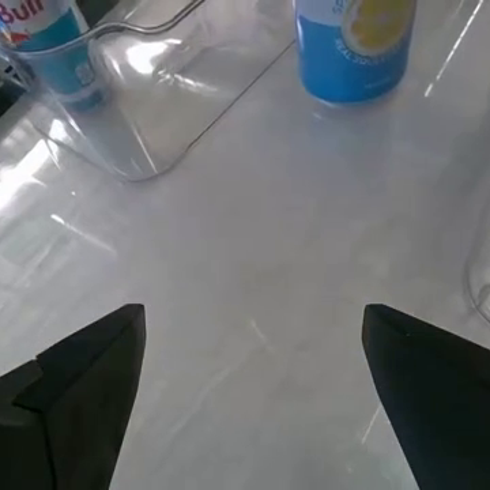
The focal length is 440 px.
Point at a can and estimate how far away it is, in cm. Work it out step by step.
Location: (351, 31)
Edge pixels: (300, 51), (407, 51)
Size in pixels = 407 - 300 = 107 px
Real size ≈ 6.0 cm
Distance from the camera = focal length * real size / size in pixels = 440 * 6.0 / 107 = 24.7 cm
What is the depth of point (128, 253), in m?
0.26
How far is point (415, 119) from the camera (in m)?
0.26
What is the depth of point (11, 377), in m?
0.07
